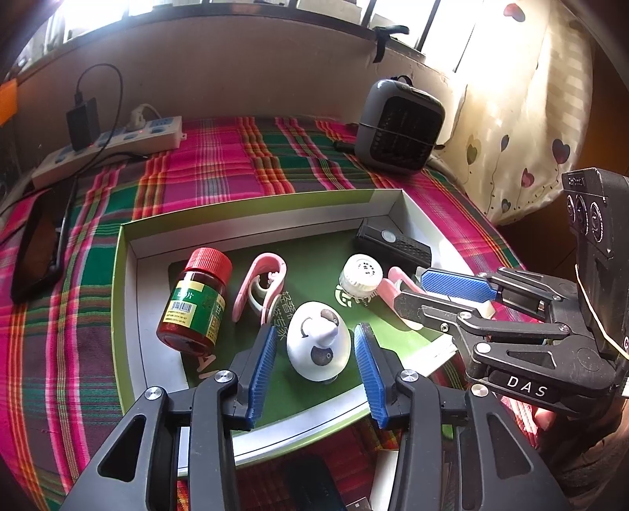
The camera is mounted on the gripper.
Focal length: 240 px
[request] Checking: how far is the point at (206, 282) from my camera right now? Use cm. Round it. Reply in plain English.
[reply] The range from the camera to the point at (206, 282) is 11 cm.
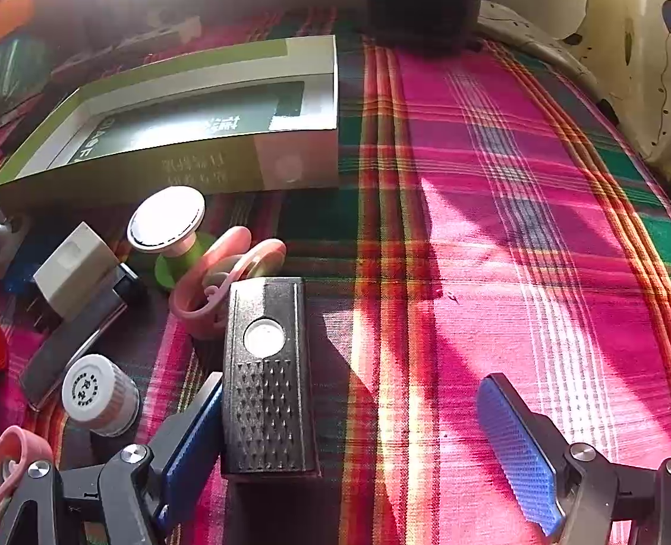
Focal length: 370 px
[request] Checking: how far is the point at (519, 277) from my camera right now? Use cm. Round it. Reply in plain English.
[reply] The range from the camera to the point at (519, 277) is 14 cm.
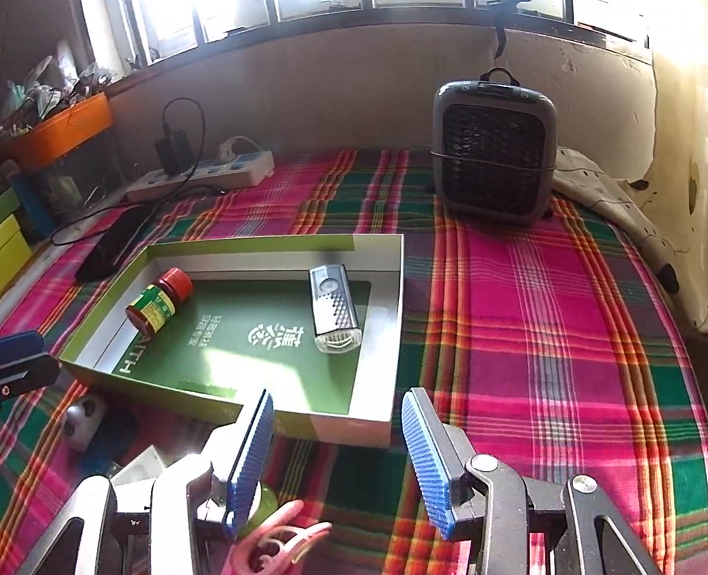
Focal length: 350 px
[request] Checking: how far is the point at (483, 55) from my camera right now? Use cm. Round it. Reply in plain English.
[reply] The range from the camera to the point at (483, 55) is 36 cm.
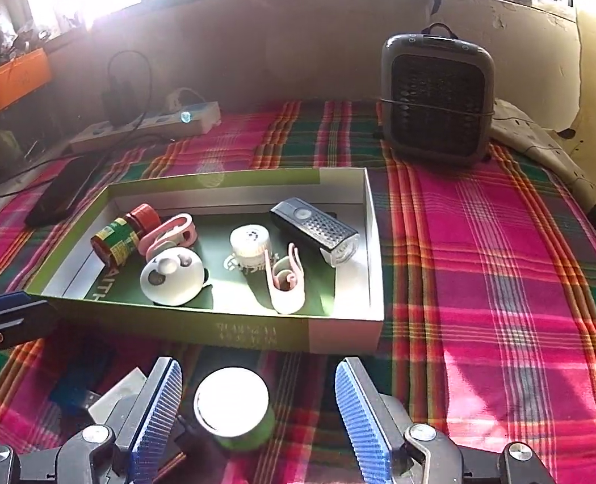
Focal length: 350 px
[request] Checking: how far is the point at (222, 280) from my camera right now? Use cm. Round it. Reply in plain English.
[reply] The range from the camera to the point at (222, 280) is 23 cm.
